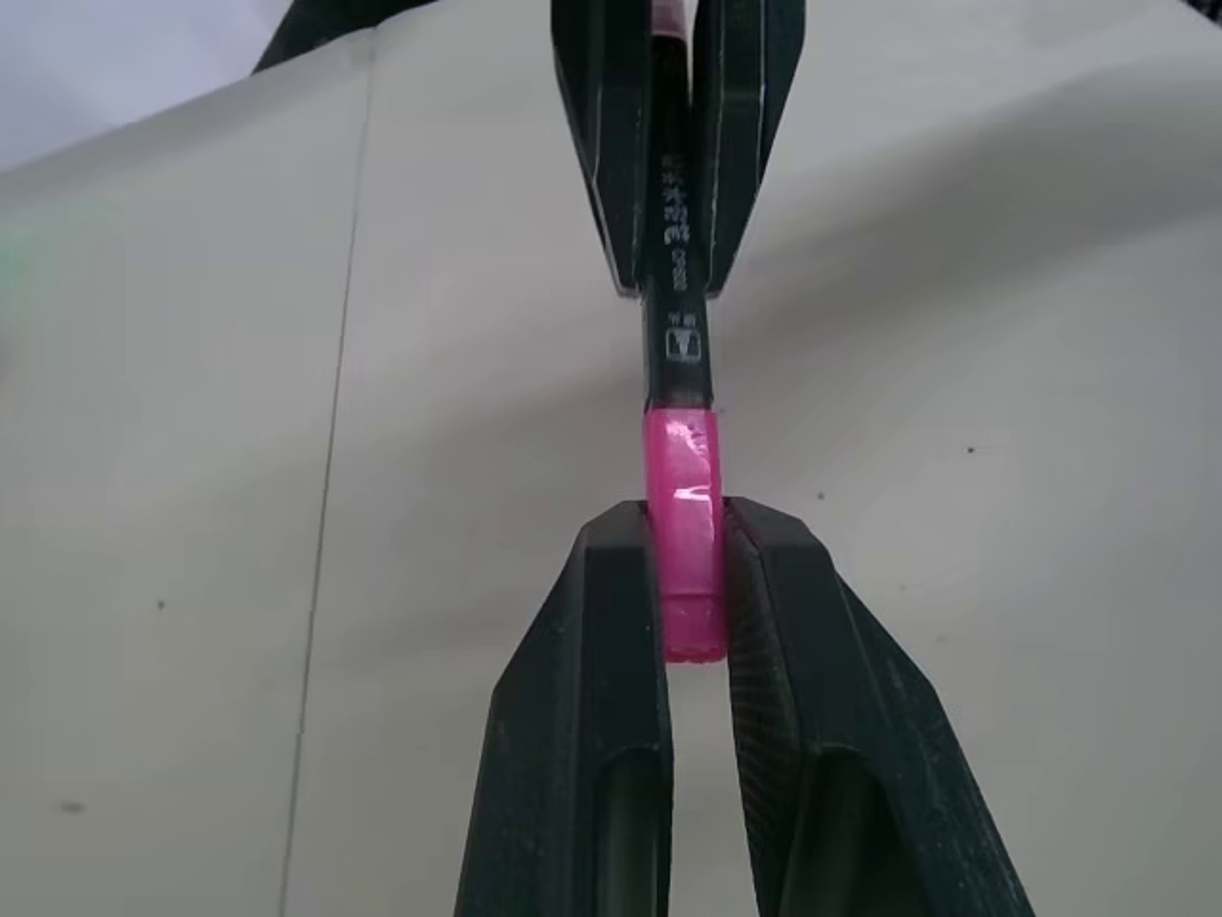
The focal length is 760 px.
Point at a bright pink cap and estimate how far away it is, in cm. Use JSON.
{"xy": [680, 434], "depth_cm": 9.6}
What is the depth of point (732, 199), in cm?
10.4
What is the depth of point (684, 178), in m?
0.11
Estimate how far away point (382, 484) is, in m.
0.27
